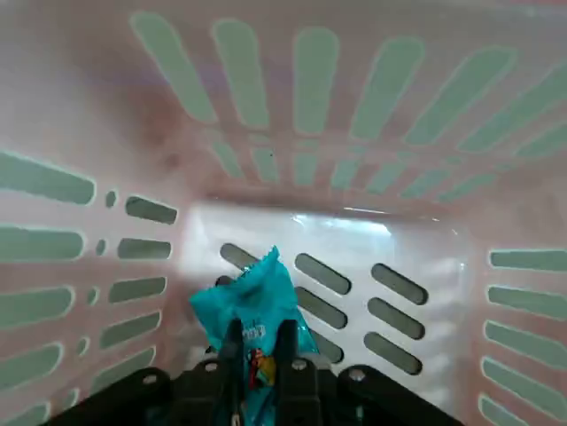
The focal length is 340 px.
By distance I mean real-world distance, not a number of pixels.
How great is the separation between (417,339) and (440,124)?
128 millimetres

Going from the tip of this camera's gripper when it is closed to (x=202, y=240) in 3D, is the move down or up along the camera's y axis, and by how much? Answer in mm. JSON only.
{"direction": "up", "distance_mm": 40}

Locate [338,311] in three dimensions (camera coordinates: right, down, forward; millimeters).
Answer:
(29, 51, 182)

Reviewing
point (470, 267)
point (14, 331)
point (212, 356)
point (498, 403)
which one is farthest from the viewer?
point (470, 267)

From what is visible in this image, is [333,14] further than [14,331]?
No

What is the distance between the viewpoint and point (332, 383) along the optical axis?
0.351 feet

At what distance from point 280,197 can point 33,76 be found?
12.6 centimetres

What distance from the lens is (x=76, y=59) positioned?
0.074 meters

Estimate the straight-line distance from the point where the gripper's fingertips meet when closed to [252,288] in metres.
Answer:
0.022

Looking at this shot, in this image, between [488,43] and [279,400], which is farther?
[279,400]

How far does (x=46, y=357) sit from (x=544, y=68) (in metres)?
0.139

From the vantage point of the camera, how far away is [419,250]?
18.5cm

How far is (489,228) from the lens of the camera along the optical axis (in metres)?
0.161

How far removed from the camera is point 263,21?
0.210 feet

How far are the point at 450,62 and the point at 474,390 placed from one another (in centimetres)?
16.1

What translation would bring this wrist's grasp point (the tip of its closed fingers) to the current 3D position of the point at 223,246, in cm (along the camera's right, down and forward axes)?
(-2.5, -3.7, 3.1)

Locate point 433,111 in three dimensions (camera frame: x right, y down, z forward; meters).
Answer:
(0.038, -0.026, 0.087)

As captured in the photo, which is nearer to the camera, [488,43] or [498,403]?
[488,43]

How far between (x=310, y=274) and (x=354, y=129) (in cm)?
10.0

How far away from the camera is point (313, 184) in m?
0.166

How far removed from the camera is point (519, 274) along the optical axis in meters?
0.145

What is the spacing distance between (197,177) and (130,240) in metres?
0.047

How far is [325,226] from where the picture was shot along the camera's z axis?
187 millimetres

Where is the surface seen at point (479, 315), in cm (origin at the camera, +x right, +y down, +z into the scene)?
(9.6, 4.9, 16.7)

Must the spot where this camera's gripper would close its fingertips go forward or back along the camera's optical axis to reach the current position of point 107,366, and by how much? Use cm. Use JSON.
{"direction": "back", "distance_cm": 2.9}

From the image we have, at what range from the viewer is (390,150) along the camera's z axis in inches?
4.53

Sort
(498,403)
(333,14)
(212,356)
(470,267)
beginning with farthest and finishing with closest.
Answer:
(470,267), (498,403), (212,356), (333,14)
